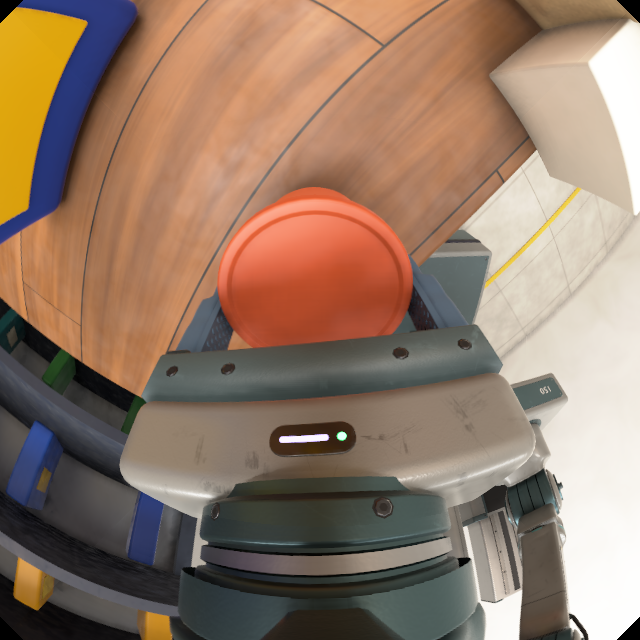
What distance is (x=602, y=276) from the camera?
98.1 cm

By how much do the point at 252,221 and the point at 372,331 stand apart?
82 mm

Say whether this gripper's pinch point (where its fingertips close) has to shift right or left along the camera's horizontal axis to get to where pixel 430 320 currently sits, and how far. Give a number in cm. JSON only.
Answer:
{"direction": "right", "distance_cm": 4.9}

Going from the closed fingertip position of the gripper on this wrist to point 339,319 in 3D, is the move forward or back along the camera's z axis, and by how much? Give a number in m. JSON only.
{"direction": "back", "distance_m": 0.029}

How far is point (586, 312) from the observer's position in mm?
1040

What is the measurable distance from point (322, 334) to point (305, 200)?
0.229ft

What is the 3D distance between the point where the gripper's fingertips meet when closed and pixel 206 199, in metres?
0.12

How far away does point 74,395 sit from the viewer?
0.85 m

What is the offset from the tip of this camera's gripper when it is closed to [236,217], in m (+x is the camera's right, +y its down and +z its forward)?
(-0.067, -0.057, 0.038)

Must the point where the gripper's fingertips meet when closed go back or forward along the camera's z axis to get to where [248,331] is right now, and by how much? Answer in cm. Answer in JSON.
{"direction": "back", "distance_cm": 2.6}

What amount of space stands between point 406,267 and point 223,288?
3.34 inches

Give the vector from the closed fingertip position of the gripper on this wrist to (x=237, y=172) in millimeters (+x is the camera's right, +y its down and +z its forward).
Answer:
(-62, -87, 15)

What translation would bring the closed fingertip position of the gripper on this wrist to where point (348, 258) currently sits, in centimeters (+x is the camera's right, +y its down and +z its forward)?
(1.5, 0.1, -5.0)

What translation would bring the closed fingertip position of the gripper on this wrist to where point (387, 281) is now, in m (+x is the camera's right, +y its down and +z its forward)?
(0.034, 0.010, -0.042)

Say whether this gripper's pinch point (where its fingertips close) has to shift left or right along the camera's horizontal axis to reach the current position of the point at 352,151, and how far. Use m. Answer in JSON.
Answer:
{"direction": "right", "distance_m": 0.027}

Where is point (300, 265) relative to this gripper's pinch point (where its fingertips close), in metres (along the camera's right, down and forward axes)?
(-0.006, 0.004, -0.048)

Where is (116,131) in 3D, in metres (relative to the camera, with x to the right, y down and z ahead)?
(-0.175, -0.162, 0.136)

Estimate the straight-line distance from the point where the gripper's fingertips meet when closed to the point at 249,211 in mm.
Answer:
90

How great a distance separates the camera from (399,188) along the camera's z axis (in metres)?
0.19

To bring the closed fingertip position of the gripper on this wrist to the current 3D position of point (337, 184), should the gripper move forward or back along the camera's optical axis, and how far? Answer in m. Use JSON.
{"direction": "forward", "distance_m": 0.025}
